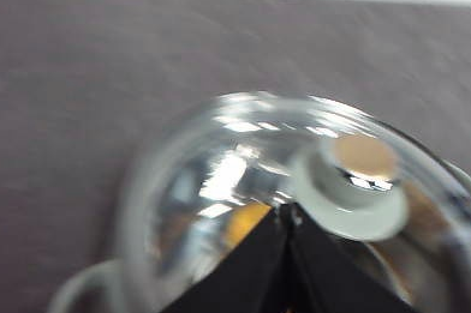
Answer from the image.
What's the distance from the claw tips to the lid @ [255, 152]?
28 centimeters.
